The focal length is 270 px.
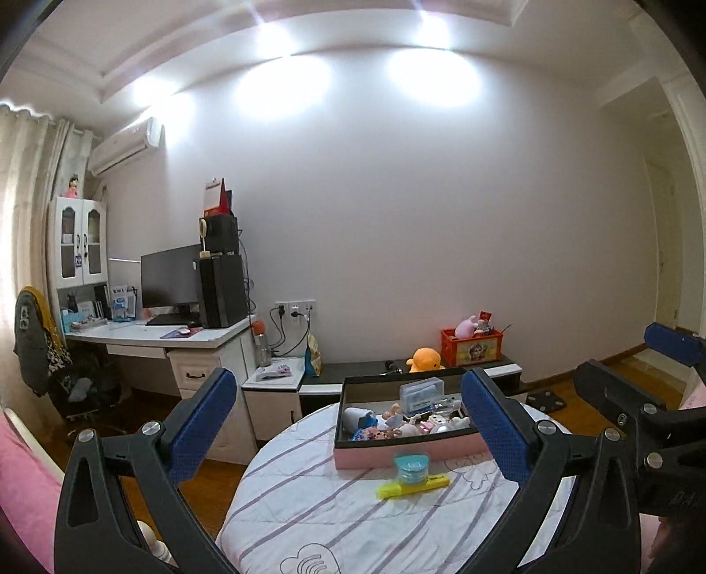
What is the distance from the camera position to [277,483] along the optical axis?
1.061 feet

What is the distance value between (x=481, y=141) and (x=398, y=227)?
2.780ft

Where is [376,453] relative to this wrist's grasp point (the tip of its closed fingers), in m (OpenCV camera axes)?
(0.046, 0.210, 0.225)

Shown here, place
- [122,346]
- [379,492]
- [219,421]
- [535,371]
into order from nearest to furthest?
[219,421]
[379,492]
[122,346]
[535,371]

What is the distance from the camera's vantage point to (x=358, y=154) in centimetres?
146.9

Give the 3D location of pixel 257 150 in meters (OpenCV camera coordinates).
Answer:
(-0.555, -0.880, 1.489)

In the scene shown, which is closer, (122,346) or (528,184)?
(122,346)

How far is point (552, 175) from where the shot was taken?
1.406 meters

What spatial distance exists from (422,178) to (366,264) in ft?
2.020

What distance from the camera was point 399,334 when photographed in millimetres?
1576

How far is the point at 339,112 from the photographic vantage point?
1.440m

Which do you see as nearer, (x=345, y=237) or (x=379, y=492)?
(x=379, y=492)

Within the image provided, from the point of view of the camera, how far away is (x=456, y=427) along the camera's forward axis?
37.3 centimetres

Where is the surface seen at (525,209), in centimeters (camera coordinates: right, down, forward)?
(118.3, -53.8, 145.2)

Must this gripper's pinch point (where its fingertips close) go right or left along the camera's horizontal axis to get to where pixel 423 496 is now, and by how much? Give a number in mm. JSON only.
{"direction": "right", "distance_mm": 106}

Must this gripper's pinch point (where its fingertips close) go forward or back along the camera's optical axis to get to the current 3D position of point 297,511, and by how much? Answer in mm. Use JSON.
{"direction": "forward", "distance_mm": 140}

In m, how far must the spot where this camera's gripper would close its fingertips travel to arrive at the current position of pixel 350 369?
1.427

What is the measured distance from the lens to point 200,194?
1.537 m

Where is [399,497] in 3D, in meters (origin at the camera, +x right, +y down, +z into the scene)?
(0.073, 0.283, 0.287)

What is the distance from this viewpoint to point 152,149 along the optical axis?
148.5 cm

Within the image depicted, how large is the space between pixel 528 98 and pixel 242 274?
2439 mm

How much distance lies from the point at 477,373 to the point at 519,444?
40 mm

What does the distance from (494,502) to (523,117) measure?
220.7cm

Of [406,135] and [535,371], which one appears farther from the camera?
[535,371]

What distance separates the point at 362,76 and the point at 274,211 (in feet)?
3.611

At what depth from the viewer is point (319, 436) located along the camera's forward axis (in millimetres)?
453

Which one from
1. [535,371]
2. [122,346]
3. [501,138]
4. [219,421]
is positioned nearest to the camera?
[219,421]
